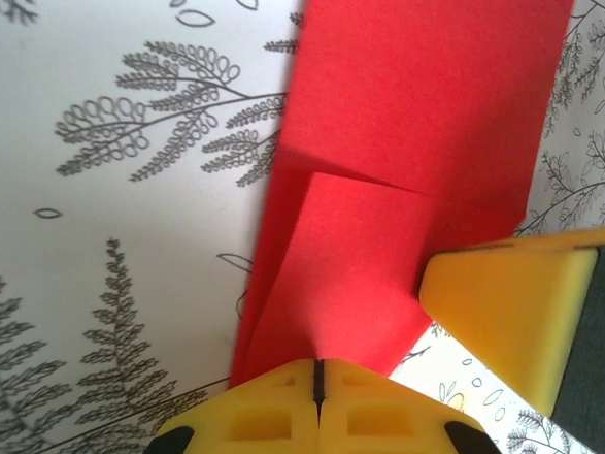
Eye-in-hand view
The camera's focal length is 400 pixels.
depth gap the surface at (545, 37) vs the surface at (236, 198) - 0.042 m
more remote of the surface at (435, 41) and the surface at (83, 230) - the surface at (435, 41)
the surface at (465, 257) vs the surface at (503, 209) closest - the surface at (465, 257)
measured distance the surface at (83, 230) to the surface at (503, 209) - 0.114 m
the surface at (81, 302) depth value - 0.066 m
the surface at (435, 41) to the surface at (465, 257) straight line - 0.053 m
